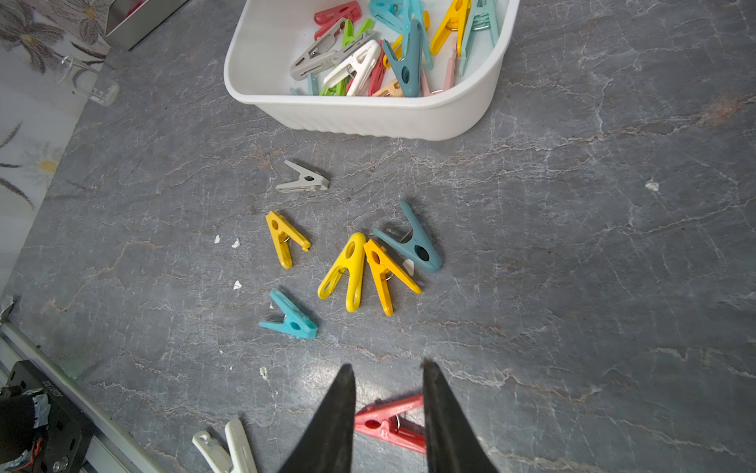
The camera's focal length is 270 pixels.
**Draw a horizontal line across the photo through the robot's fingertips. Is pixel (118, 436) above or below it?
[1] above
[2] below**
[2] below

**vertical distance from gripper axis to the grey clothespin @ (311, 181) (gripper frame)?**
up 1.4cm

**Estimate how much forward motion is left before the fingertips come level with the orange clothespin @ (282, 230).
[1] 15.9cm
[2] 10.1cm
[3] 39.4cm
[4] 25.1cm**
[1] 15.9cm

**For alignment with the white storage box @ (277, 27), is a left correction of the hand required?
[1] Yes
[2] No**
[1] Yes

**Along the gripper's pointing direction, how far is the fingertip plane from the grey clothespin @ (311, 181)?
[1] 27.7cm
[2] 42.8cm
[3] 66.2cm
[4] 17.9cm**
[4] 17.9cm

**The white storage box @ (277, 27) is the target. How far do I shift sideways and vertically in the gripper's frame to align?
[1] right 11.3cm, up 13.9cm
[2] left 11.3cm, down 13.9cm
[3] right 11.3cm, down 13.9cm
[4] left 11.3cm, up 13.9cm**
[4] left 11.3cm, up 13.9cm

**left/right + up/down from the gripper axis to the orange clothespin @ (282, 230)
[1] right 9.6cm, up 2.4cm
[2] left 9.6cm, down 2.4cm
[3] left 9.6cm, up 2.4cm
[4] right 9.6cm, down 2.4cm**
[2] left 9.6cm, down 2.4cm

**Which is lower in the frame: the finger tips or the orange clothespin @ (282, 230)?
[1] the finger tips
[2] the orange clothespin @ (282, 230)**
[1] the finger tips

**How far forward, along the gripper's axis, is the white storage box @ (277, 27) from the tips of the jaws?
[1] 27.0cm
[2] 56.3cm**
[1] 27.0cm

